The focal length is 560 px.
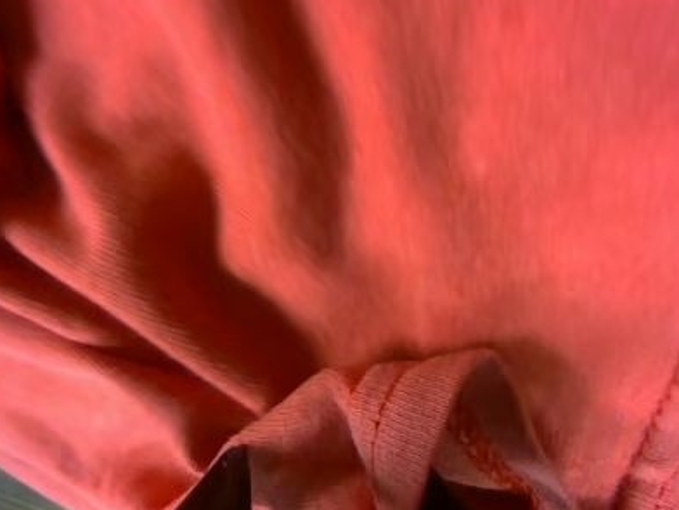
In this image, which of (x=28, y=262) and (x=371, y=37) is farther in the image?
(x=28, y=262)

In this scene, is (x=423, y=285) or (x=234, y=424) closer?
(x=423, y=285)

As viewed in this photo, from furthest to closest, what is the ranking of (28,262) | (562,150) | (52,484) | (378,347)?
(52,484), (28,262), (378,347), (562,150)

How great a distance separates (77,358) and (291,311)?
5.5cm

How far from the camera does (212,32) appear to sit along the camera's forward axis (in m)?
0.076

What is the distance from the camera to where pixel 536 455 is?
84mm

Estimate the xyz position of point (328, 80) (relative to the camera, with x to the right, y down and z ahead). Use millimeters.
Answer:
(-2, -24, 77)

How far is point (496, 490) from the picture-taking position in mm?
87

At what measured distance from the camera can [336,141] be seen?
8.0 centimetres

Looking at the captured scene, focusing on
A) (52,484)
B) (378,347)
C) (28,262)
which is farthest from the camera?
(52,484)

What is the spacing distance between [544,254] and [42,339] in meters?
0.105

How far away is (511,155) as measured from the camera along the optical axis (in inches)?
2.81

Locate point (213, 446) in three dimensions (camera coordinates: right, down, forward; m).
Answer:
(-0.026, 0.039, 0.113)

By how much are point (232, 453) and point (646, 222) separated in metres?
0.067

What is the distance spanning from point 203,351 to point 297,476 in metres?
0.027

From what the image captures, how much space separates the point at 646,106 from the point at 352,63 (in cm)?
3.6

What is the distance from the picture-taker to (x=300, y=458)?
93 mm

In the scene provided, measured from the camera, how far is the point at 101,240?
0.098 metres

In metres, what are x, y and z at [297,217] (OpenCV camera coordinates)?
(-0.006, -0.006, 0.085)

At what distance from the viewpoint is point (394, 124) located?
7.5 centimetres

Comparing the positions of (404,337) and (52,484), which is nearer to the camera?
(404,337)

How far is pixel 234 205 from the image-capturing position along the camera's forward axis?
0.089m

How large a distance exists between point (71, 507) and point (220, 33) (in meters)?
0.150
